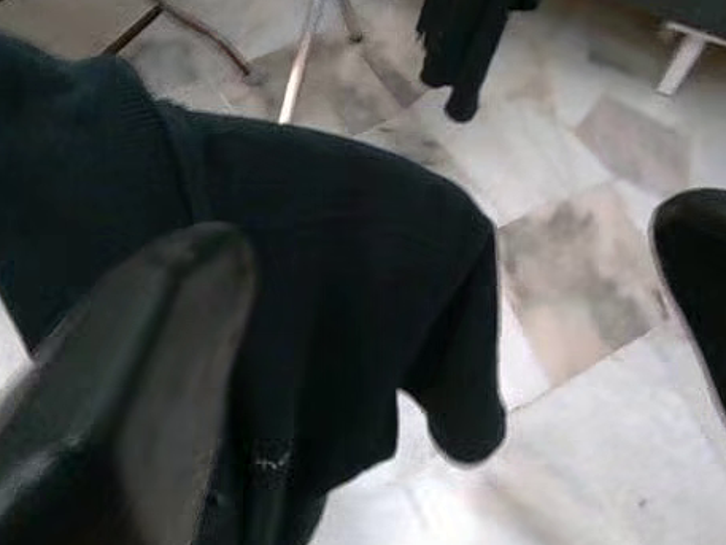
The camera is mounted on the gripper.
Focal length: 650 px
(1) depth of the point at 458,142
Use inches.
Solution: Approx. 50.1 inches
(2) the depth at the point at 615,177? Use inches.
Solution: Approx. 50.7 inches
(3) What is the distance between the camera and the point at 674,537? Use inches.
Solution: Approx. 35.2 inches
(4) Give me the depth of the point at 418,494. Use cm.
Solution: Approx. 88.8 centimeters
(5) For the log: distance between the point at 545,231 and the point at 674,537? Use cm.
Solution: Approx. 54.8 centimeters
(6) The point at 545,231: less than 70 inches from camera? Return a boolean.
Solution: True
